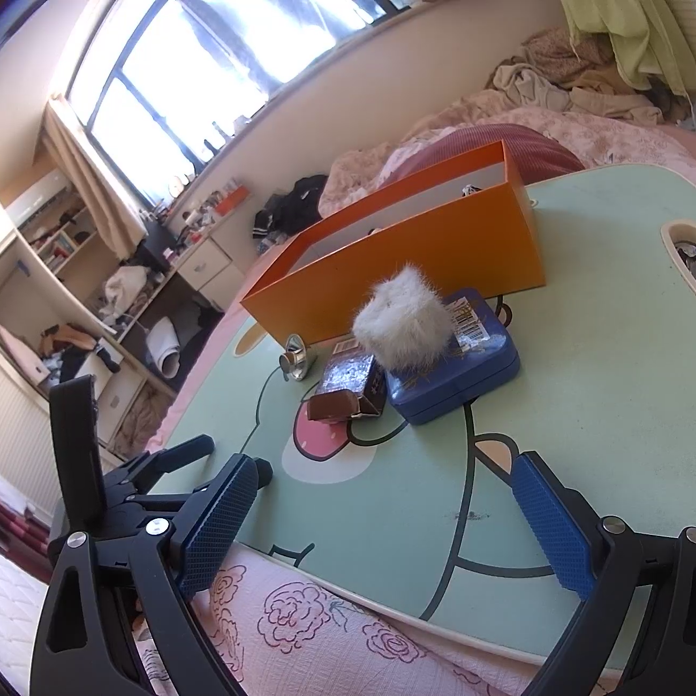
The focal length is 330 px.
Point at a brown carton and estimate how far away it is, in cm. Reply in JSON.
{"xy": [352, 383], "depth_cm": 18.1}
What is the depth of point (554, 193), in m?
0.244
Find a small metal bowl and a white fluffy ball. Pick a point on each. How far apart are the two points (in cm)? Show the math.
Small metal bowl: at (295, 357), depth ≈ 25.7 cm
White fluffy ball: at (402, 327), depth ≈ 14.3 cm
Gap across the image ≈ 7.9 cm
Depth gap = 25.7 - 14.3 = 11.4 cm
Total distance = √(gap across the image² + depth gap²) = √(7.9² + 11.4²) = 13.9 cm
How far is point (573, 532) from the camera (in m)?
0.065
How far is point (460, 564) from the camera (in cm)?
10.3
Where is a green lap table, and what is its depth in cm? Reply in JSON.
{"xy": [625, 375], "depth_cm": 11.4}
